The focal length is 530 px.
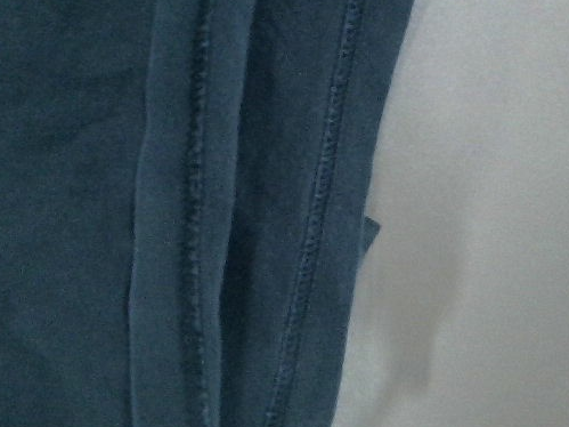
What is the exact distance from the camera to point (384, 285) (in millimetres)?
175

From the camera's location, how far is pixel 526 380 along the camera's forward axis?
188 millimetres

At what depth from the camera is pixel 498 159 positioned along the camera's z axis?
176 mm

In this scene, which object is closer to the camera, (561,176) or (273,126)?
(273,126)

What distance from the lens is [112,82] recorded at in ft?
0.488

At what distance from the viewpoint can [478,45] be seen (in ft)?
0.557

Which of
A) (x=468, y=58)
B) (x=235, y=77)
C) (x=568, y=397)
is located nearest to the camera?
(x=235, y=77)

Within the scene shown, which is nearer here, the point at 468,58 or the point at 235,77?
the point at 235,77

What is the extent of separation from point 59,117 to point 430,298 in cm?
12.8

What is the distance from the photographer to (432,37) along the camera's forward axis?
0.167 metres

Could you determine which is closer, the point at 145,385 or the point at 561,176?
the point at 145,385

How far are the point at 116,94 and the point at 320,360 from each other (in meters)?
0.098

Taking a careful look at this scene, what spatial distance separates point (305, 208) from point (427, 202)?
0.147 feet

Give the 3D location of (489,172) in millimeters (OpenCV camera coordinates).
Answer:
(69, -14, 176)

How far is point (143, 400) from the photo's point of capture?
155mm

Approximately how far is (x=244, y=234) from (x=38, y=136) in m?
0.063

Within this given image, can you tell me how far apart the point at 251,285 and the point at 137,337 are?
36 mm

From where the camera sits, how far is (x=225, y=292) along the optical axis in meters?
0.156

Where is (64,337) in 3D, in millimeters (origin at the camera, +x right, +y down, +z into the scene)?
(-63, 35, 153)

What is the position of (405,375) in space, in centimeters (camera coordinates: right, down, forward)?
(4.2, 5.6, 18.0)

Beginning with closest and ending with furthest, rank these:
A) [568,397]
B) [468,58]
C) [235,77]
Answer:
[235,77] < [468,58] < [568,397]

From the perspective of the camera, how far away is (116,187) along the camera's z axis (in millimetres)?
152

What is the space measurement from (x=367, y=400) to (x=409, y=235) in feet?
0.192
